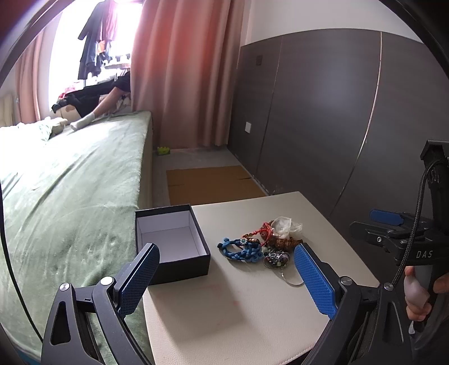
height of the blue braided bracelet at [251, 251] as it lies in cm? 2.3 cm
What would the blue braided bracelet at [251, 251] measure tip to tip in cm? 7.4 cm
